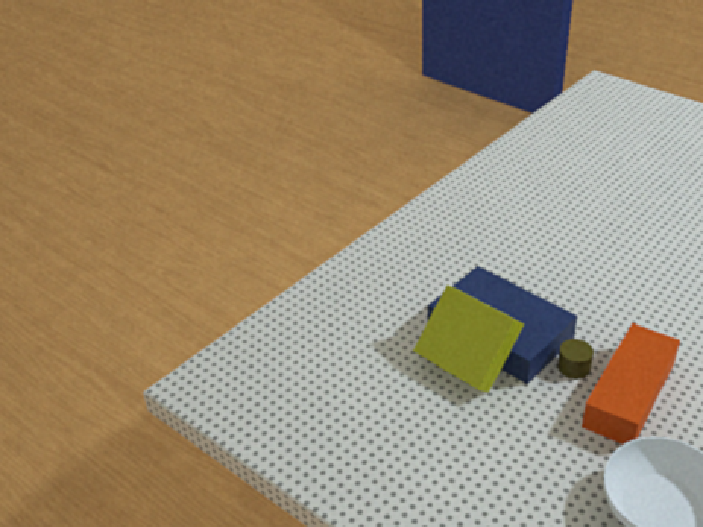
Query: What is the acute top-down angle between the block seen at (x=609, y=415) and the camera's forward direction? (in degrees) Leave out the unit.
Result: 36
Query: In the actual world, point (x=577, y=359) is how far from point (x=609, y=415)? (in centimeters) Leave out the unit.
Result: 8
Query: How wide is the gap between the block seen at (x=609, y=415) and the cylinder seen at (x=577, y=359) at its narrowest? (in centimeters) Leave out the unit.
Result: 2
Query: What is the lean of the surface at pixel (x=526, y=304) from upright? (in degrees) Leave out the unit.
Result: 90
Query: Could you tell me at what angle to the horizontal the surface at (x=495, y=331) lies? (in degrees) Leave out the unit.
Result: 44
